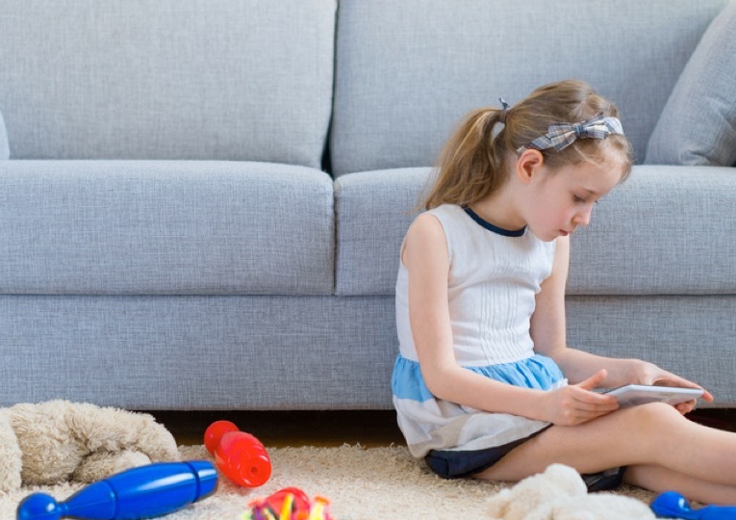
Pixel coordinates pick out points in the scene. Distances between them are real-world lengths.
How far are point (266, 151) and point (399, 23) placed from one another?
1.31ft

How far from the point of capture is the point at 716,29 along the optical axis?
2123mm

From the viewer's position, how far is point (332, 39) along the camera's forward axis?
2453mm

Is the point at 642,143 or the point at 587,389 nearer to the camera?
the point at 587,389

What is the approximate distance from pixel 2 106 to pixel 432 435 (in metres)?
1.30

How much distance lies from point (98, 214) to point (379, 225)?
442 millimetres

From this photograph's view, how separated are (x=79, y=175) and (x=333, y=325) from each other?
467mm

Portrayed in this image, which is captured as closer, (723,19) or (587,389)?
(587,389)

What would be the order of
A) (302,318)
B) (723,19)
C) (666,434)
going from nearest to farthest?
(666,434) → (302,318) → (723,19)

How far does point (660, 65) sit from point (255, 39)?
2.85 feet

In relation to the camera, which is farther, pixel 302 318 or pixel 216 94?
pixel 216 94

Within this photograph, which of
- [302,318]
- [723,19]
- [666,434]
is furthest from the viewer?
[723,19]

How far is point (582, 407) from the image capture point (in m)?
1.39

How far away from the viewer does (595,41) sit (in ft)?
7.73

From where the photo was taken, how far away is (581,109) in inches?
59.0

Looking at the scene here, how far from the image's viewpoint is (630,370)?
5.13 ft

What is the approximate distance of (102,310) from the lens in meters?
1.81

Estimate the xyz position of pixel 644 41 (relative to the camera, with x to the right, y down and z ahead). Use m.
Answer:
(0.59, -0.47, 2.35)

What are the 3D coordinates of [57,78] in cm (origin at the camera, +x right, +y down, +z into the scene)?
(-65, -38, 237)

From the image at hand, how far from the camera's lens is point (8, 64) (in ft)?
7.82

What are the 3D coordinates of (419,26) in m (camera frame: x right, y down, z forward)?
(0.11, -0.50, 2.38)

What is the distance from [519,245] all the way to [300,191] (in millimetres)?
378

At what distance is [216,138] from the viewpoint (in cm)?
235
